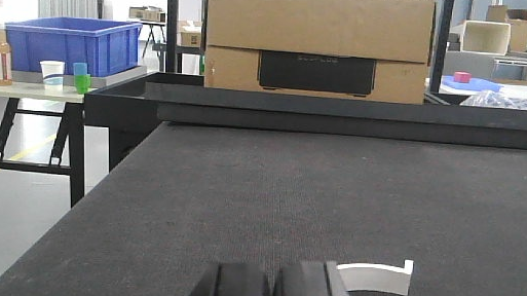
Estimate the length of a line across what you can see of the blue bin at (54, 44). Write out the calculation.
True size ≈ 44.3 cm
Endpoints: (7, 41), (138, 51)
Size in the image = sqrt((138 - 7)^2 + (51 - 41)^2) = 131 px
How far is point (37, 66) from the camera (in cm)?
153.5
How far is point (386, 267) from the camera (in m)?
0.461
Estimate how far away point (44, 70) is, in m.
1.460
